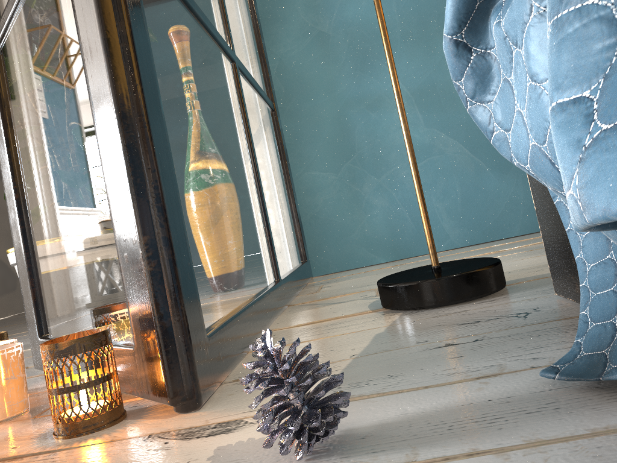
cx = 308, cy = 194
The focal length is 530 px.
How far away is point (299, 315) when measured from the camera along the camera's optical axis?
1.11 m

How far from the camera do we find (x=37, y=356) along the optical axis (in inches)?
41.2

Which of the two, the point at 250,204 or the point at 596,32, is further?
the point at 250,204

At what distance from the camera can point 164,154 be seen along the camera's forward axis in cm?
66

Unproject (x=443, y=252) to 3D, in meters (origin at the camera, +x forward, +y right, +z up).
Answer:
(1.88, 0.47, -0.20)

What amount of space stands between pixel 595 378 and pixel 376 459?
184 mm

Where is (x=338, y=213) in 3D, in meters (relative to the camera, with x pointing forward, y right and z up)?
(1.97, 0.11, -0.07)

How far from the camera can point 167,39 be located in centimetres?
81

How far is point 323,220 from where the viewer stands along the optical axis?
1.97m

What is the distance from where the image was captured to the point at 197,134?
0.87 meters

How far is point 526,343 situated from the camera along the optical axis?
1.95 feet

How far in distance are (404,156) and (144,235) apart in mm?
1465

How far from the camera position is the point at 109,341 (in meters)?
0.63

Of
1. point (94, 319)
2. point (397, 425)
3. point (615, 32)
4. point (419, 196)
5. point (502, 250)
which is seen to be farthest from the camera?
point (502, 250)

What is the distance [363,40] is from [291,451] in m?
1.76

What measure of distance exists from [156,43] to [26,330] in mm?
1977

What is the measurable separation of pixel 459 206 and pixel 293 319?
3.44 ft

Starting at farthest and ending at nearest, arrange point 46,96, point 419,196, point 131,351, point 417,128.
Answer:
point 417,128, point 419,196, point 46,96, point 131,351

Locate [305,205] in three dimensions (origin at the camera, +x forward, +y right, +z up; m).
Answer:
(1.98, -0.01, -0.04)

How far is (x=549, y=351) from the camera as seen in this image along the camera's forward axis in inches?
21.8

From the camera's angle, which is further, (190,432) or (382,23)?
(382,23)

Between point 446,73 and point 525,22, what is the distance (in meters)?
1.69

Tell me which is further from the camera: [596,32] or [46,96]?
[46,96]
